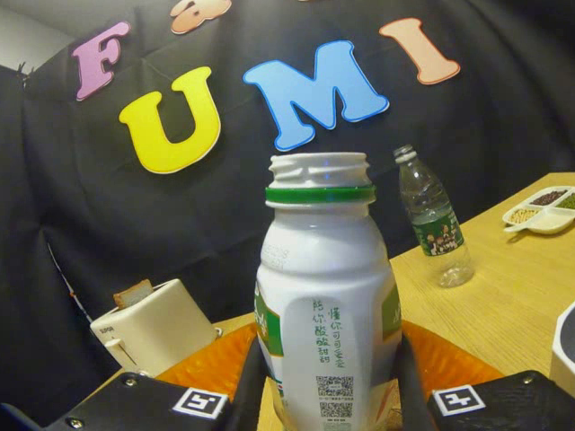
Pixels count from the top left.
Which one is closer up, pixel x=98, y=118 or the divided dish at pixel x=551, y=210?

The divided dish at pixel x=551, y=210

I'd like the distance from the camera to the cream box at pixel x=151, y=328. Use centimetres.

33.9 cm

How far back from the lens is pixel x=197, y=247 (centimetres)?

70.4 cm

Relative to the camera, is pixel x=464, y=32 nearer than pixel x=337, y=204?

No

